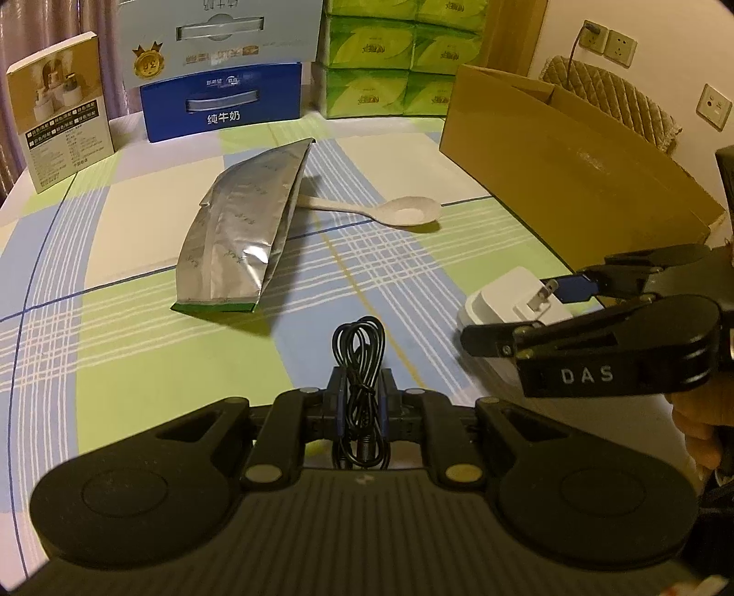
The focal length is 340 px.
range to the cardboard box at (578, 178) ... 9.9 inches
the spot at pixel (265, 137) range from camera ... 15.7 inches
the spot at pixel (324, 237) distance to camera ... 11.1 inches
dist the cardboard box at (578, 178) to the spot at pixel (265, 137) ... 14.4 inches
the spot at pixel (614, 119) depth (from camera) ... 13.3 inches
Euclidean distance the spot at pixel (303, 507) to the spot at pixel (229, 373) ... 6.1 inches
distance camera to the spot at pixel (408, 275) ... 10.4 inches
